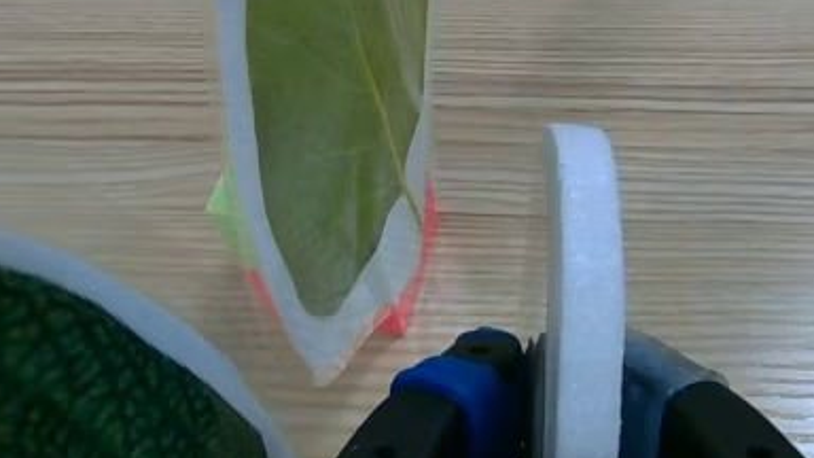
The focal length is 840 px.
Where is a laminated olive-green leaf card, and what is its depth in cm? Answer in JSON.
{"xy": [327, 62], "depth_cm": 11.6}
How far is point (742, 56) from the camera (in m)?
0.21
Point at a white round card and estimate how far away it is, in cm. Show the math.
Position in the image: (581, 232)
Opposite edges: (537, 397), (620, 403)
Apparent size = sqrt((620 - 537)**2 + (403 - 397)**2) = 83 px
True size ~ 1.2 cm
Distance = focal length * true size / apparent size = 840 * 1.2 / 83 = 12.1 cm
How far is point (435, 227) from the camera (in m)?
0.20
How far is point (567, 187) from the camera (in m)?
0.12
